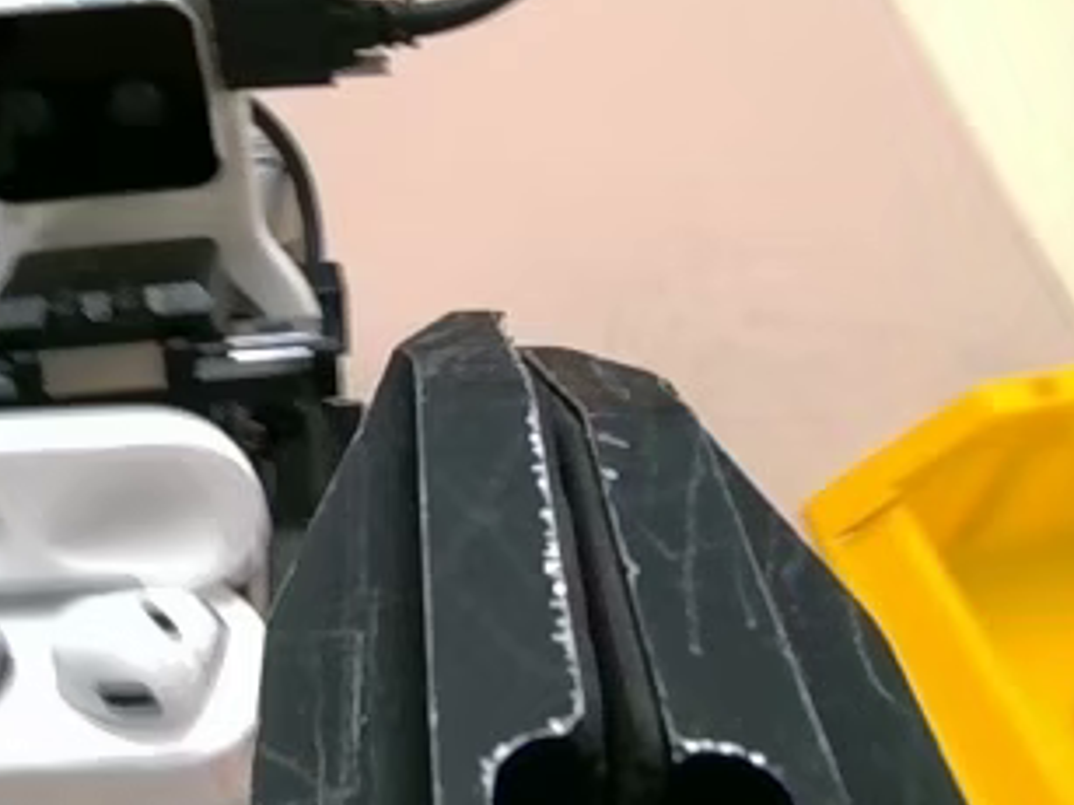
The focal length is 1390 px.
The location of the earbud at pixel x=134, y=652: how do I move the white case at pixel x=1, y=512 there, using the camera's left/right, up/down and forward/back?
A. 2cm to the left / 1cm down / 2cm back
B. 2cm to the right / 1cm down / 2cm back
B

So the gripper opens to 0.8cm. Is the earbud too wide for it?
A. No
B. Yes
B

